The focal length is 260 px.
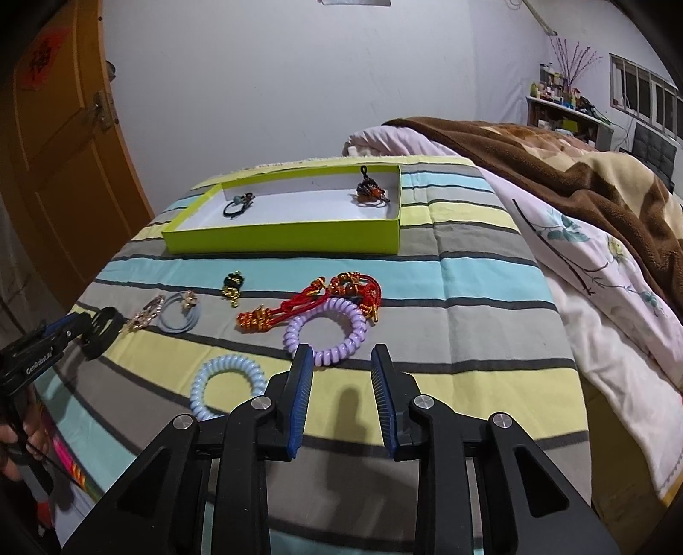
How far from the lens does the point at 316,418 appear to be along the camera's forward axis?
5.14 inches

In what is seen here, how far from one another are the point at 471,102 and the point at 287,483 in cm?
201.2

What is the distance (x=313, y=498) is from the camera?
96mm

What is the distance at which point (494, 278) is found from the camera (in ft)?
0.597

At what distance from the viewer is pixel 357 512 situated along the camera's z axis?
8.9cm

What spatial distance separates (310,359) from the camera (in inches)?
4.34

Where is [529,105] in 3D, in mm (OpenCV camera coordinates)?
(1581, -1507, 1348)

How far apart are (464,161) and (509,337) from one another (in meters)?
0.367

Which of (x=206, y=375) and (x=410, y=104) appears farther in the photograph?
(x=410, y=104)

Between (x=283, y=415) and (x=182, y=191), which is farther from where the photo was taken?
(x=182, y=191)

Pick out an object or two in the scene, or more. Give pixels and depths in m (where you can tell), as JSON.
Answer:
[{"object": "dark red charm", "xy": [372, 192], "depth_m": 0.286}, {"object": "small black-gold charm", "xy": [233, 286], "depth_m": 0.214}, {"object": "black hair tie", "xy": [237, 203]}, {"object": "purple coil hair tie", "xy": [327, 327]}, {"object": "brown blanket", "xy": [576, 179]}, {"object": "bangle", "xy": [103, 331]}]

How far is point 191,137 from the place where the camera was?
1.001m

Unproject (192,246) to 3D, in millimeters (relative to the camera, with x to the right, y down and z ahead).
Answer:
(-167, -45, 265)

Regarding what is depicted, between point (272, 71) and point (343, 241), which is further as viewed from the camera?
point (272, 71)

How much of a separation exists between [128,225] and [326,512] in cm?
125.0

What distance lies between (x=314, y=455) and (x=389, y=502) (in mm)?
46

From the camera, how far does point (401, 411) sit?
0.074m

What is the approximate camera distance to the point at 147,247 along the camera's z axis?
1.046ft
